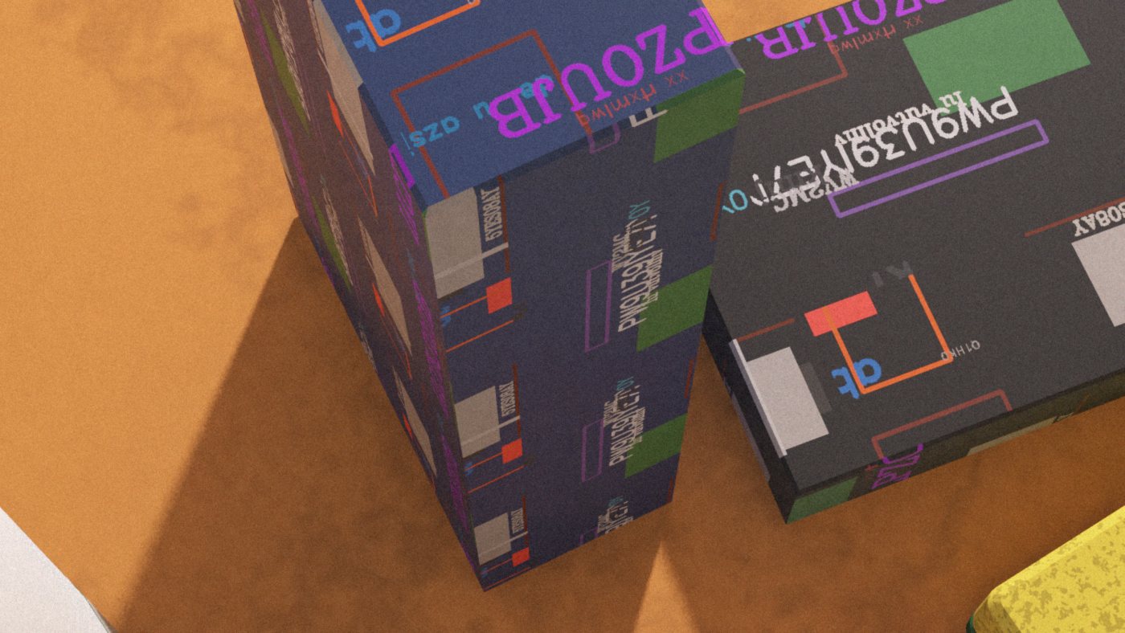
(1) camera distance: the surface at (943, 217) less than the box @ (514, 237)? (yes/no)
Solution: No.
(2) Guess how far the surface at (207, 555) is from the lens. In m, please.
Solution: In this image, the depth of the surface at (207, 555) is roughly 0.390 metres.
(3) Say the depth of the surface at (282, 14). In m, please.
Solution: The camera is separated from the surface at (282, 14) by 0.273 metres.
